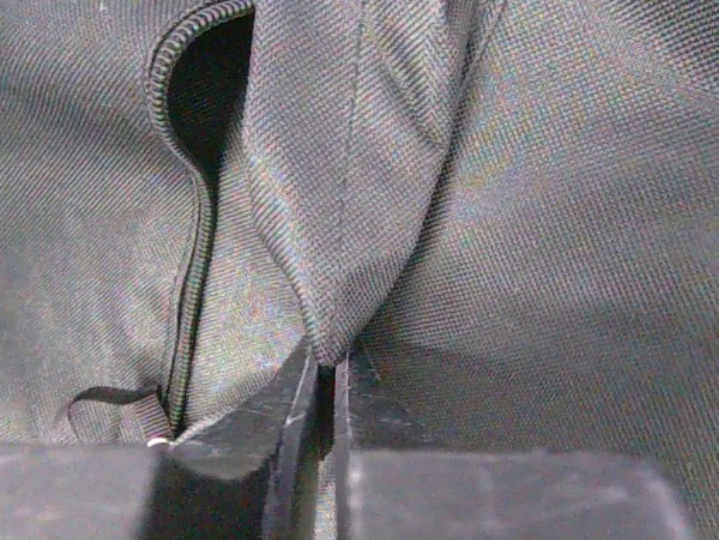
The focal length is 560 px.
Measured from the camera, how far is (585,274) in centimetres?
12.5

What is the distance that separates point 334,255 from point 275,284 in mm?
30

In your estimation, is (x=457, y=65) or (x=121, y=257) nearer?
(x=457, y=65)

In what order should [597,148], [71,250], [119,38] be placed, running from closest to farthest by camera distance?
[597,148] < [119,38] < [71,250]

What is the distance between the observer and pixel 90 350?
7.02 inches

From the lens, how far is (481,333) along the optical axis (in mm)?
134

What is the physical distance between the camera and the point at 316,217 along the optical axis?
0.128m

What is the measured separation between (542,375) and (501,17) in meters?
0.083

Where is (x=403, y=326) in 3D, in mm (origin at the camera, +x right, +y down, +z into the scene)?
(11, 14, 140)

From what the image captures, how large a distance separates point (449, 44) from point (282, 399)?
3.30 inches

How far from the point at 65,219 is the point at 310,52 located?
0.312 ft

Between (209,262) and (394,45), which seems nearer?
(394,45)

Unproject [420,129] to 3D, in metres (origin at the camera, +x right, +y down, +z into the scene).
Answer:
(0.014, -0.033, 0.129)

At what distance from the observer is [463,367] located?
137mm

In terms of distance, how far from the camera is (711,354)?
120 mm

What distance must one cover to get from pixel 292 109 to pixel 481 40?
4.6 centimetres

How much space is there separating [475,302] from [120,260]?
10.6cm

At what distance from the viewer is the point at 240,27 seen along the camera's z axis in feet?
0.492

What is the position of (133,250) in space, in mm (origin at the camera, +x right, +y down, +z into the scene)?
(-68, -6, 165)

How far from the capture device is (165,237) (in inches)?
6.33

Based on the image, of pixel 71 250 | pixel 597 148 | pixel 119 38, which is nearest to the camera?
pixel 597 148

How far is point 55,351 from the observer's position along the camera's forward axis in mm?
185

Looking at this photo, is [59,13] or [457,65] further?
[59,13]
